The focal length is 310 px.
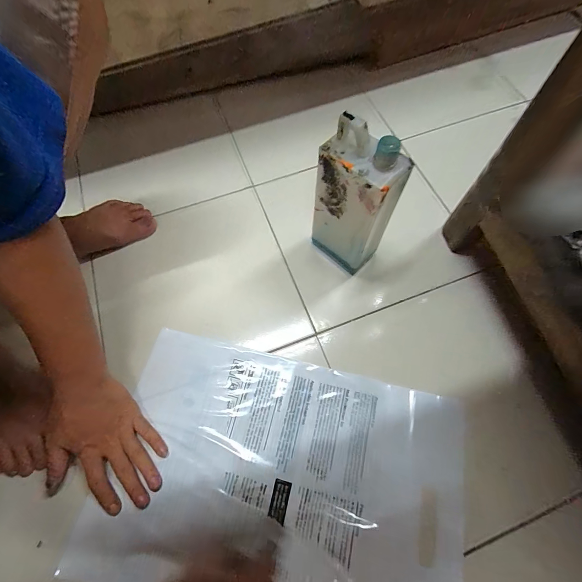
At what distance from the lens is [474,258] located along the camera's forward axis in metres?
0.494

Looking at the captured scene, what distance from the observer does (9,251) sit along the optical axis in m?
0.253

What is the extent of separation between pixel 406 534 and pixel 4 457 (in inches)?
19.77

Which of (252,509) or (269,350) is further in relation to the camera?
(269,350)

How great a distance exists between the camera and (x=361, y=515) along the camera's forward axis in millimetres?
370

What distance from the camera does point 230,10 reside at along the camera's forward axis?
0.819m

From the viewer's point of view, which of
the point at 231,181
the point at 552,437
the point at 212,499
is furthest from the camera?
the point at 231,181

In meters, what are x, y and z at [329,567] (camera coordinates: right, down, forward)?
(0.044, 0.314, 0.351)

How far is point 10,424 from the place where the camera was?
1.259 ft

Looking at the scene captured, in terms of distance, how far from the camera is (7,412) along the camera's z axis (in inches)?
15.07

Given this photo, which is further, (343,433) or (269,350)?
(269,350)

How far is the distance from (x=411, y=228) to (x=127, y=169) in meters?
0.571

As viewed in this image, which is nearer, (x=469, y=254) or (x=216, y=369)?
(x=216, y=369)

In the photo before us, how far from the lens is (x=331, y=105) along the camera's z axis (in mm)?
641

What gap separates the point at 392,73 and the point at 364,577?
88.6 centimetres

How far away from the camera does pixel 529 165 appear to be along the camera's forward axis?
1.205ft

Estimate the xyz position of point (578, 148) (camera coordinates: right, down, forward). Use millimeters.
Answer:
(308, -153, 332)

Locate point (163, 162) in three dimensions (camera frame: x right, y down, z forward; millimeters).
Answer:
(-249, -250, 602)

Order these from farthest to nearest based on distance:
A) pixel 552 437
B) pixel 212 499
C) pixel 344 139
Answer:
pixel 552 437
pixel 212 499
pixel 344 139

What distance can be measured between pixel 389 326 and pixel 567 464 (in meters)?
0.281

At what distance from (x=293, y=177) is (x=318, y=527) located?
53.3cm

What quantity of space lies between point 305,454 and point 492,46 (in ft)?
3.255

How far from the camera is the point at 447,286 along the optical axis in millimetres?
508
